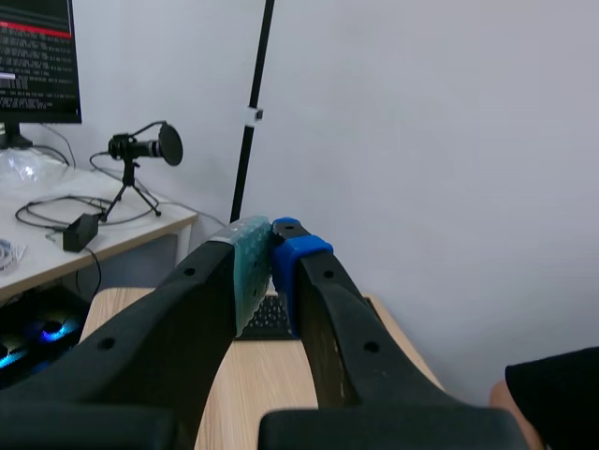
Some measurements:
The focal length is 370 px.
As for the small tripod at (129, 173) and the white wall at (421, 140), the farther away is the small tripod.
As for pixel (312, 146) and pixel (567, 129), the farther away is pixel (312, 146).
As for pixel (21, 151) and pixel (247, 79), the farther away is pixel (21, 151).
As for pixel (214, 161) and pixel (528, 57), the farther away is pixel (214, 161).
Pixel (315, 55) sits 78.3 centimeters from the camera.
